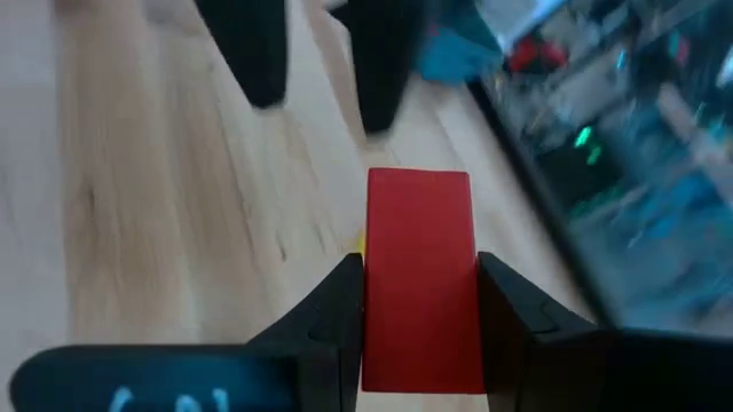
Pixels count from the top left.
| deeper object, the spot at (138, 128) vs the spot at (597, 319) | spot at (597, 319) |
| lens-to-spot at (608, 96) distance (cm) | 257.5 |
| Euclidean the spot at (243, 239)–the spot at (608, 96) (cm) | 304.3 |
| the spot at (243, 239) depth estimate (cm) | 19.5 |
